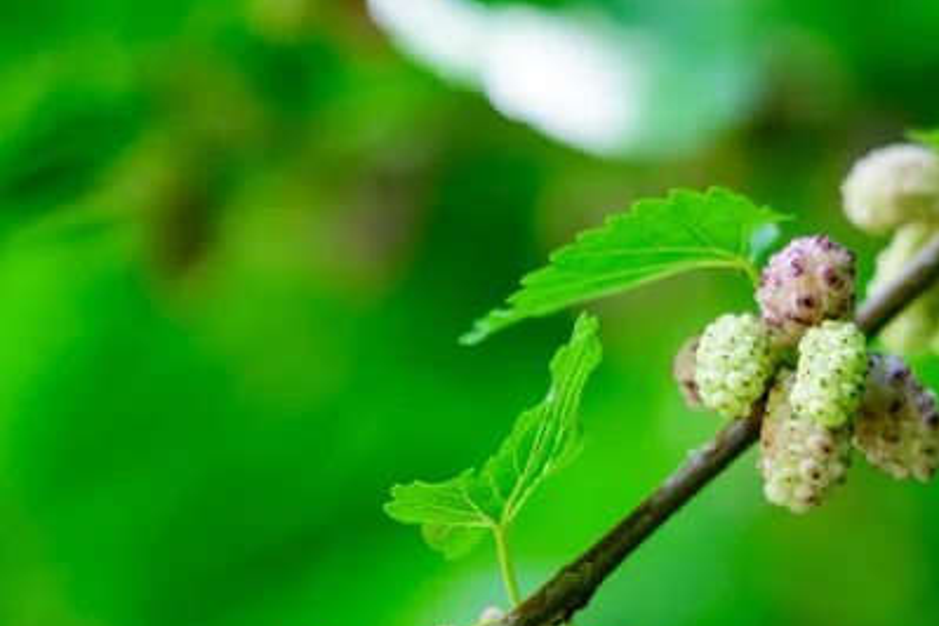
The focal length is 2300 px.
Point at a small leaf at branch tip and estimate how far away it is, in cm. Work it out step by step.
Location: (638, 252)
Edges: (462, 337), (782, 215)
Span in the image = √((782 − 462)² + (337 − 215)²) = 342 px
Physical span ≈ 4.6 cm
Depth = focal length × physical span / span in the image = 2300 × 4.6 / 342 = 30.9 cm
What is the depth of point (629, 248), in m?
0.309
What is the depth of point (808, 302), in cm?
28.9
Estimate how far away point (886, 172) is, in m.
0.336
